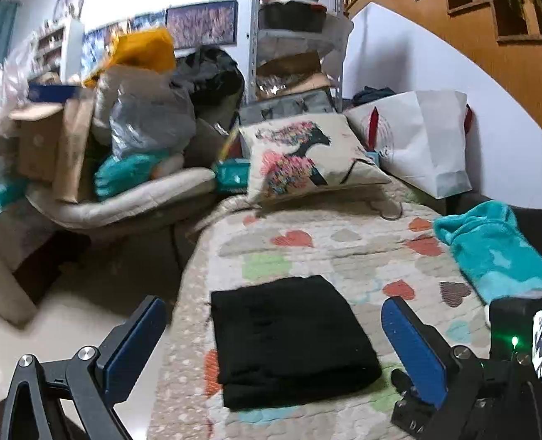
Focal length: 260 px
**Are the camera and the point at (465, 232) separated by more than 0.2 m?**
Yes.

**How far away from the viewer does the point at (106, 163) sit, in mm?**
Roughly 641 mm.

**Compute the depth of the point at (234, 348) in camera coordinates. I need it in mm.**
Roughly 270 mm.

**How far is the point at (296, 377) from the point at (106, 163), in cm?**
Roughly 74.5 cm.

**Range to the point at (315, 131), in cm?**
Roughly 70.3 cm.

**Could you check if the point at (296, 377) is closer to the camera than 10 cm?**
No.

